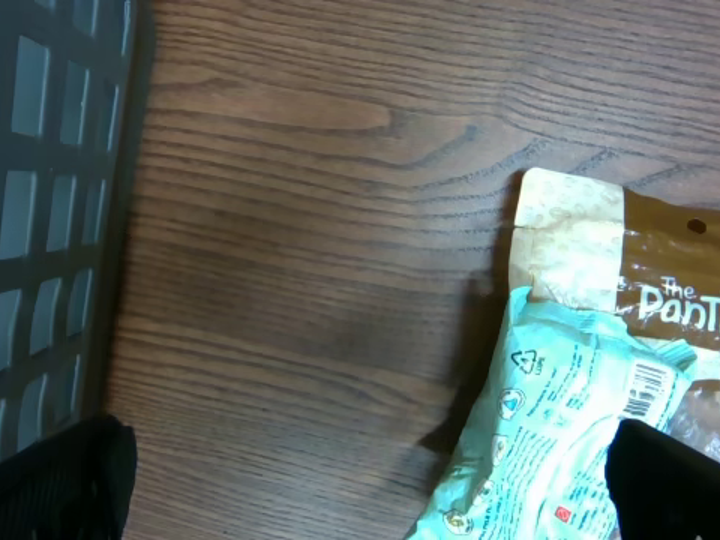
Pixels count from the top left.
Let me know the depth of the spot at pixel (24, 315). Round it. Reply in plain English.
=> That's 16cm.
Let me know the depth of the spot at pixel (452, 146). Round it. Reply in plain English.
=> That's 22cm.
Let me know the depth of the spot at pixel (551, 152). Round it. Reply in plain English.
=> That's 22cm.
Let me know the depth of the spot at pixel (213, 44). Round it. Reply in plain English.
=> That's 23cm.
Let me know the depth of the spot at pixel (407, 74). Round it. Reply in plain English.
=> That's 22cm.
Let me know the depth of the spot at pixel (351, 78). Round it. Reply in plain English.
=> That's 23cm.
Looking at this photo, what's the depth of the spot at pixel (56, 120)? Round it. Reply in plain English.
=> The camera is 15cm from the spot at pixel (56, 120).
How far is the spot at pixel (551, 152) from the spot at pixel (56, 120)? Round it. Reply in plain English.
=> approx 20cm
